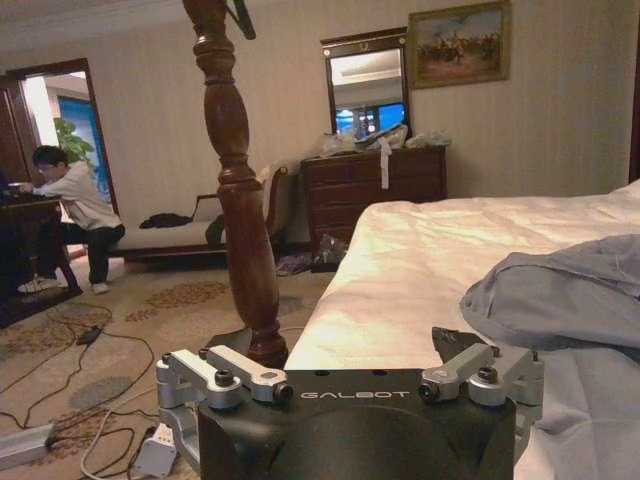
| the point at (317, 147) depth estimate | 3372 millimeters |
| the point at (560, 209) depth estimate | 1354 millimeters |
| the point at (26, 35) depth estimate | 3983 millimeters |
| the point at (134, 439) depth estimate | 1353 millimeters |
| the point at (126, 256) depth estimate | 3488 millimeters |
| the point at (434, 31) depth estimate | 3393 millimeters |
